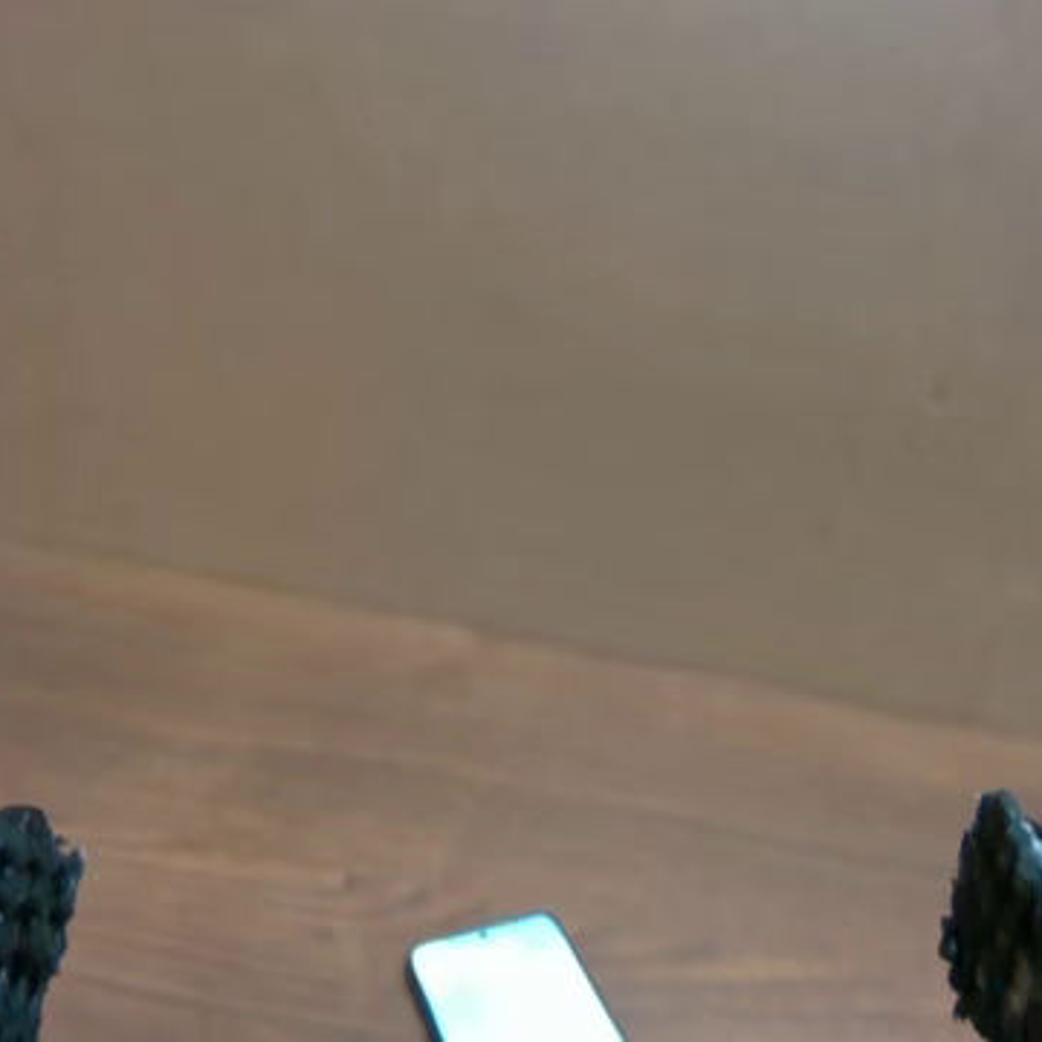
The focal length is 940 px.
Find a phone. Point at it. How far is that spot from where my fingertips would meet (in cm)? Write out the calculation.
Where the fingertips would meet: pixel (511, 855), depth ~ 9.5 cm
Phone: pixel (502, 982), depth ~ 41.7 cm
Forward = object depth - fingertip depth = 41.7 - 9.5 = 32.2 cm
Right of the fingertips ~ -0.7 cm
Down from the fingertips ~ 17.1 cm
Distance = sqrt(forward**2 + right**2 + down**2) = sqrt(32.2**2 + (-0.7)**2 + 17.1**2) = 36.5 cm
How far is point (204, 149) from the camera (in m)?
0.591
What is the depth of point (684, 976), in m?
0.444
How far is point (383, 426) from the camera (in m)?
0.650
